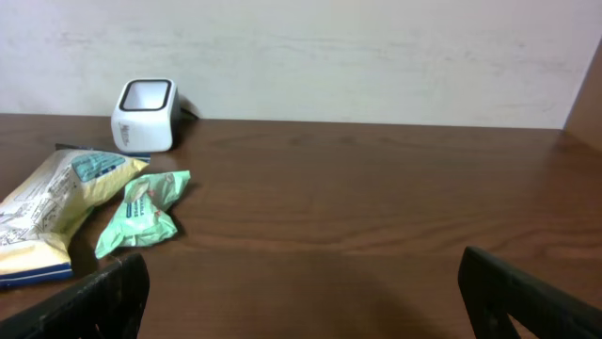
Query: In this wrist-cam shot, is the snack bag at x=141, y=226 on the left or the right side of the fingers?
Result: left
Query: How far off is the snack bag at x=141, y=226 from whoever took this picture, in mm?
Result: about 302 mm
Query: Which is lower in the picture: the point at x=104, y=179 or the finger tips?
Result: the finger tips
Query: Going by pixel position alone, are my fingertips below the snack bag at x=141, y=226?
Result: yes
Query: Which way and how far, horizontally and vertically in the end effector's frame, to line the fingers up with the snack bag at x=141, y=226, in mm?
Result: left by 157 mm and down by 107 mm
